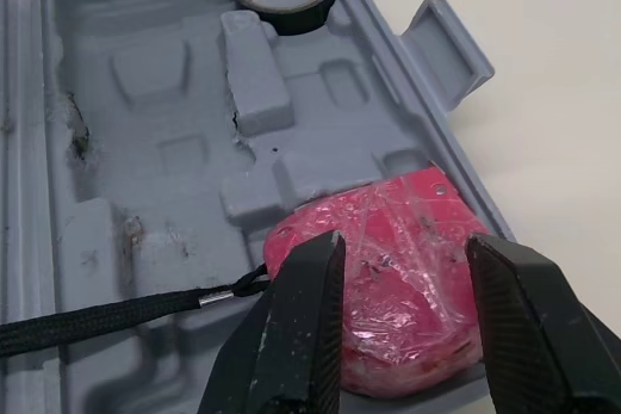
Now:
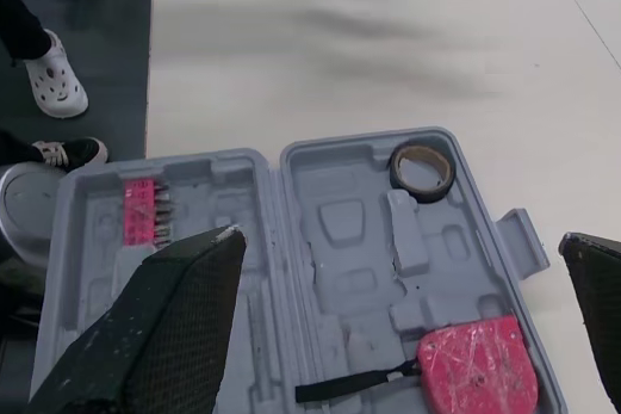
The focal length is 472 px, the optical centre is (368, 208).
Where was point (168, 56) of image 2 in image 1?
out of view
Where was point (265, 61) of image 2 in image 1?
out of view
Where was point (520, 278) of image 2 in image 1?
[447, 108]
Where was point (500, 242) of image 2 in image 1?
[409, 62]
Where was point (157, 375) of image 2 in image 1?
on the gripper
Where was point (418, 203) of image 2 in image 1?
[279, 33]
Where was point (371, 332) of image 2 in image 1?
[187, 228]
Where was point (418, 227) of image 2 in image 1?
[276, 63]
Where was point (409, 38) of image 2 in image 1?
out of view
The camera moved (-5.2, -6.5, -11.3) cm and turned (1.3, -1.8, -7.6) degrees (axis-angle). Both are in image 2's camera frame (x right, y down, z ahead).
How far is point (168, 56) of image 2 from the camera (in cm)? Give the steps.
Match in image 1: out of view, so can't triangulate
Estimated depth: about 36.7 cm
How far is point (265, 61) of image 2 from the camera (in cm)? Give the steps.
Match in image 1: out of view, so can't triangulate
Estimated depth: about 36.8 cm
